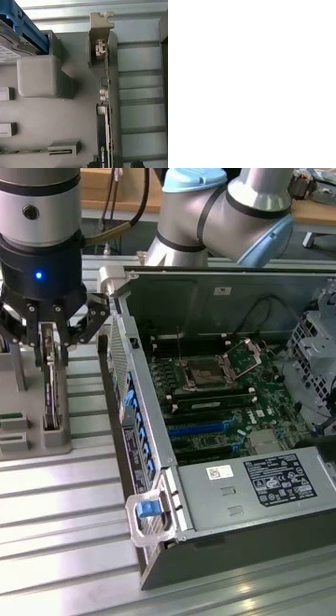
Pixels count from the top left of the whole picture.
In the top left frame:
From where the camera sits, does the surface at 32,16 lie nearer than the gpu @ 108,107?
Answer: No
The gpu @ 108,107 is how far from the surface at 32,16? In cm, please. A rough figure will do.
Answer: They're about 18 cm apart.
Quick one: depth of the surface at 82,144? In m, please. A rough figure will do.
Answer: 0.28 m from the camera.
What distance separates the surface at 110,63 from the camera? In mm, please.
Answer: Maybe 287 mm.
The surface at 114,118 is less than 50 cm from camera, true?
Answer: Yes
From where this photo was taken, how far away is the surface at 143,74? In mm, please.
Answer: About 289 mm.
